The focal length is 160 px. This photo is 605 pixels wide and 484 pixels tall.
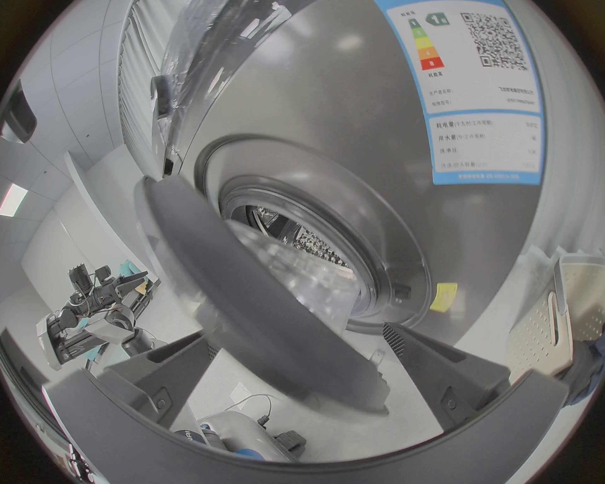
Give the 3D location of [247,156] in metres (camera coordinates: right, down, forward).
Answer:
(-0.054, -0.084, 0.145)

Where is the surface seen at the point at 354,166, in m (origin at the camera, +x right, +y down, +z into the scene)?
(0.033, -0.047, 0.095)

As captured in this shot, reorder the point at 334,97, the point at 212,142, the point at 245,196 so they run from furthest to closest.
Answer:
the point at 245,196 → the point at 212,142 → the point at 334,97

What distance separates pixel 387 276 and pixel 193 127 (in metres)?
0.271

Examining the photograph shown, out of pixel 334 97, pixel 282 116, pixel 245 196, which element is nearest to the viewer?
pixel 334 97

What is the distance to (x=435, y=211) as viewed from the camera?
84mm

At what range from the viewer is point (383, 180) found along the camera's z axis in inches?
3.58

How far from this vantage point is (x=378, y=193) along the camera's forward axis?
100mm

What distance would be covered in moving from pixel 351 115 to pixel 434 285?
15.2 cm

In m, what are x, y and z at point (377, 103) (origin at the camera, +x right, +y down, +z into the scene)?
(0.036, -0.067, 0.061)

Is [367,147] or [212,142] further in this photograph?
[212,142]

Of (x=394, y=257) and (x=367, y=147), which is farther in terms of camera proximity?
(x=394, y=257)

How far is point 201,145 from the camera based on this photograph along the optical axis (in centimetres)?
16.0

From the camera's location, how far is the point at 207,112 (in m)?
0.116

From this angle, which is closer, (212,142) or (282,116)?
(282,116)

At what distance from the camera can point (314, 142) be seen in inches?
3.83

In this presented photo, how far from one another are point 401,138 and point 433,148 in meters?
0.017

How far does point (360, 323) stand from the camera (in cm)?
30.3

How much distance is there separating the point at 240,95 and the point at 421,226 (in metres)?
0.159

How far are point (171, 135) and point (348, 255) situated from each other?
0.288 m

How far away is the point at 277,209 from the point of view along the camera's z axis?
184 mm

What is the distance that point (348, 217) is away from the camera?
0.138 metres

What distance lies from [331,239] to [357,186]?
2.92 inches
